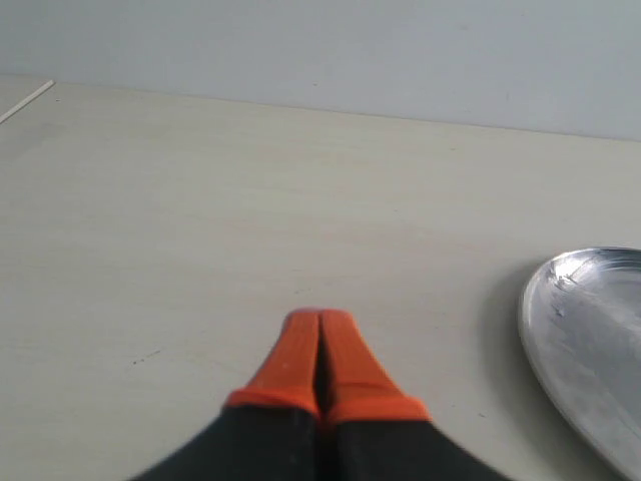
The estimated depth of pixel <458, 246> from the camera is 44.1 centimetres.
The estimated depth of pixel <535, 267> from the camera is 42.6 centimetres.
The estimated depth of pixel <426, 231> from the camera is 45.6 centimetres.
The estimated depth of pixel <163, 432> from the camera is 27.7 centimetres.
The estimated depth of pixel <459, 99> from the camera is 64.9 centimetres.
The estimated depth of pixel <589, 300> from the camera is 38.9 centimetres.
